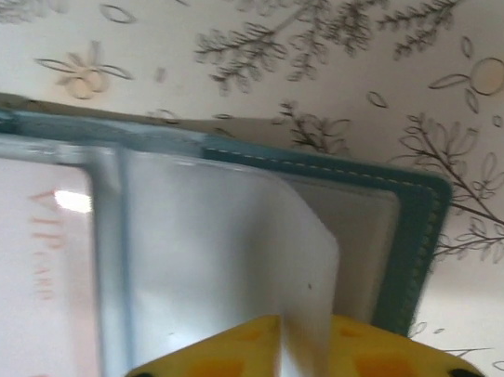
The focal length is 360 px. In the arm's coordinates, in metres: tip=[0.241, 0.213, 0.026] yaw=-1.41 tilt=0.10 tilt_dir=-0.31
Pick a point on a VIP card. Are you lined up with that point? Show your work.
VIP card: pixel (42, 250)
Spot straight below the gripper: (300, 331)
Gap right in the image ≈ -0.062 m
Gap up in the image ≈ 0.023 m
Image right, in the arm's axes = (cos(yaw), sin(yaw)) = (cos(-1.41), sin(-1.41)) = (0.160, -0.987)
Image up, in the arm's axes = (-sin(yaw), cos(yaw)) = (0.987, 0.160)
Move = gap right × image right + gap up × image up = -0.062 × (0.160, -0.987) + 0.023 × (0.987, 0.160) = (0.013, 0.065) m
Target = tip + move = (0.241, 0.213) + (0.013, 0.065) = (0.254, 0.278) m
Length of the move = √(0.013² + 0.065²) = 0.066 m
Lined up (within 0.02 m)? 0.066 ≥ 0.02, so no
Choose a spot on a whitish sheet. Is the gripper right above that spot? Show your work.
Whitish sheet: pixel (238, 250)
Spot straight below the gripper: (300, 331)
Gap right in the image ≈ -0.015 m
Gap up in the image ≈ 0.019 m
Image right, in the arm's axes = (cos(yaw), sin(yaw)) = (cos(-1.41), sin(-1.41)) = (0.160, -0.987)
Image up, in the arm's axes = (-sin(yaw), cos(yaw)) = (0.987, 0.160)
Move = gap right × image right + gap up × image up = -0.015 × (0.160, -0.987) + 0.019 × (0.987, 0.160) = (0.016, 0.018) m
Target = tip + move = (0.241, 0.213) + (0.016, 0.018) = (0.257, 0.231) m
Length of the move = √(0.016² + 0.018²) = 0.024 m
Lined up (within 0.02 m)? 0.024 ≥ 0.02, so no
